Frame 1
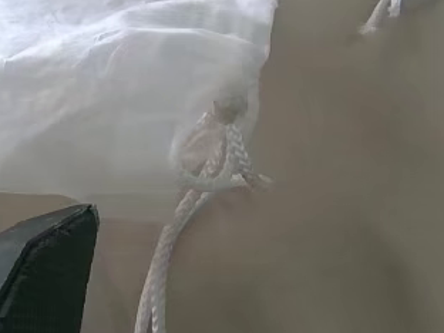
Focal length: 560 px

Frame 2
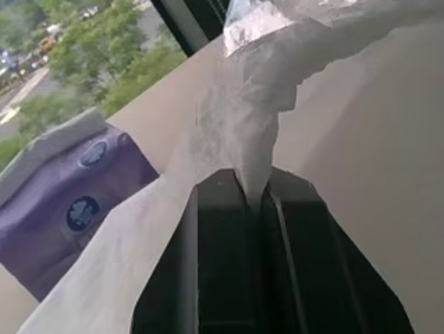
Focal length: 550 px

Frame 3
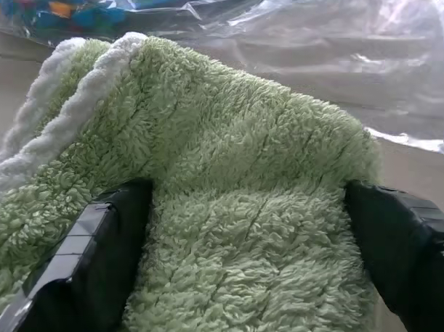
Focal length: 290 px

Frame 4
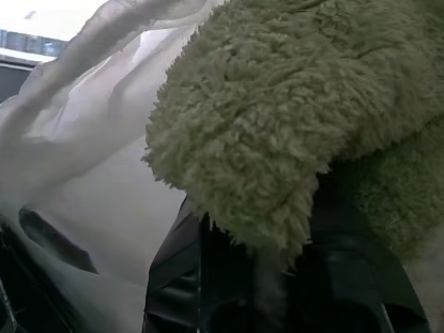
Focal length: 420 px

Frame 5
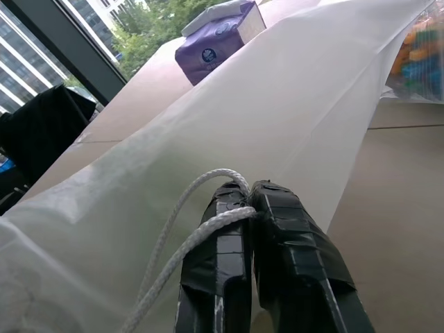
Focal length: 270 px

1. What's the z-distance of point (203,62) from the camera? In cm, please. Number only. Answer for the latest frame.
37.2
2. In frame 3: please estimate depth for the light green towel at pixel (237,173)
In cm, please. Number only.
9.0
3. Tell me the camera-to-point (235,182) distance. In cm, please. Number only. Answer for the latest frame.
9.0
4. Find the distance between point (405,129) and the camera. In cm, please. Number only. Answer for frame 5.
20.1
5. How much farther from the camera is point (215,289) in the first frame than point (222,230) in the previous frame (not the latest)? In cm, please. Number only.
5.9
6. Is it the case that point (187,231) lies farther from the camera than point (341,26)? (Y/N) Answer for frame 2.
N
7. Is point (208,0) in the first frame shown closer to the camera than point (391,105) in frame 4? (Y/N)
N
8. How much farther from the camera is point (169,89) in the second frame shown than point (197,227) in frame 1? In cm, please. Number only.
44.7
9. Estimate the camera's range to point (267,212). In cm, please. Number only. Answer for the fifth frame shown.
6.8
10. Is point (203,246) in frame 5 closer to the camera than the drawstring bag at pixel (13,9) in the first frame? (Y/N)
Y
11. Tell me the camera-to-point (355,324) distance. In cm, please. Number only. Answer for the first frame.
11.9
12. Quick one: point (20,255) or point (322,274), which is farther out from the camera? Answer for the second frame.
point (20,255)
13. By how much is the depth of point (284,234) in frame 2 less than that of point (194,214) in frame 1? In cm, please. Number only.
5.5
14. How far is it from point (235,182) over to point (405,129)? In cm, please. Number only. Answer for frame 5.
17.7
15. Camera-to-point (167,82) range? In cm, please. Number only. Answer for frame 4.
7.6
